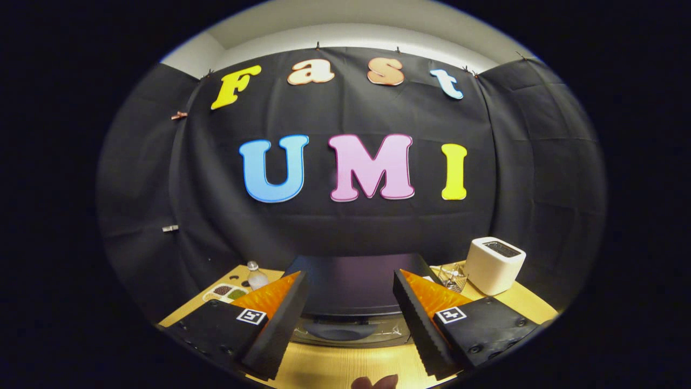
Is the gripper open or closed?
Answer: The gripper is open, with a wide gap between its two fingers.
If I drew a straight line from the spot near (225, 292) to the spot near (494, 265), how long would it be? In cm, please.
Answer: 89.6 cm.
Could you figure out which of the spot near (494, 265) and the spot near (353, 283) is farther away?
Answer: The spot near (494, 265).
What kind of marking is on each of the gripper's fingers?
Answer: A black-and-white square marker
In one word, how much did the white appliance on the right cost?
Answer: Unknown
